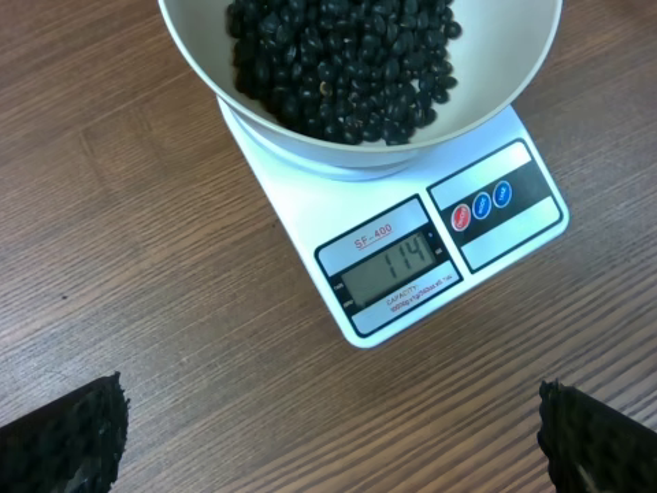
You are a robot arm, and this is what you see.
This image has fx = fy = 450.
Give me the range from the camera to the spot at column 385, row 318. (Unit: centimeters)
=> 24.3 cm
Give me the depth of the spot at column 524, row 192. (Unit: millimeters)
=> 255 mm
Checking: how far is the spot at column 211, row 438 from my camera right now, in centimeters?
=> 24.5 cm
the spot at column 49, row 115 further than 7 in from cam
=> Yes
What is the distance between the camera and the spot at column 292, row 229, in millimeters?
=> 242 mm
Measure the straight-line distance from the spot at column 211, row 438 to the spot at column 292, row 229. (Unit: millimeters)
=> 123 mm
